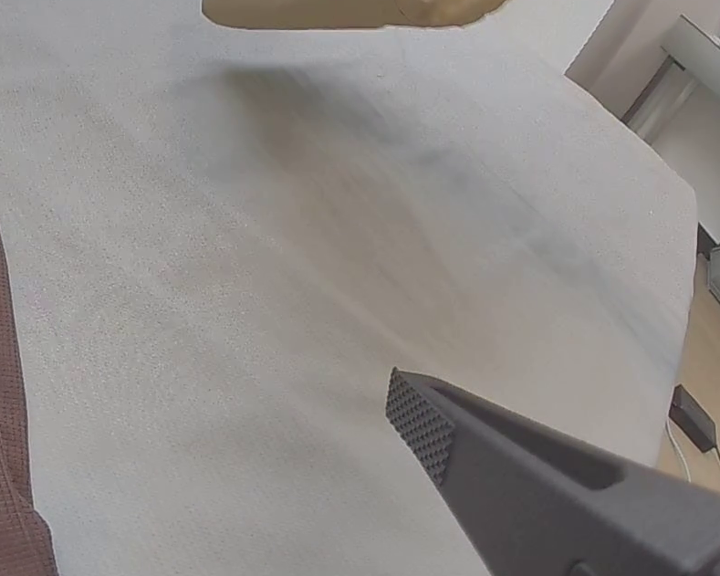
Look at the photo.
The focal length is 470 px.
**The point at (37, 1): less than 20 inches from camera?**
Yes.

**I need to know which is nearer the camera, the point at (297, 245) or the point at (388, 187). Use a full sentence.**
Of the point at (297, 245) and the point at (388, 187), the camera is closer to the point at (297, 245).

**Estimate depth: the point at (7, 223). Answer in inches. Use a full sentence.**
Relative to the camera, the point at (7, 223) sits at a depth of 7.6 inches.

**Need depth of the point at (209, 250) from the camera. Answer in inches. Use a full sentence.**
From the lens, the point at (209, 250) is about 10.4 inches away.

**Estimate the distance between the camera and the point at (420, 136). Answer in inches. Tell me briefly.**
The depth at the point at (420, 136) is 19.2 inches.

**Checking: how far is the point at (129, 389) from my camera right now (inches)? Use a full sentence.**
Relative to the camera, the point at (129, 389) sits at a depth of 7.8 inches.

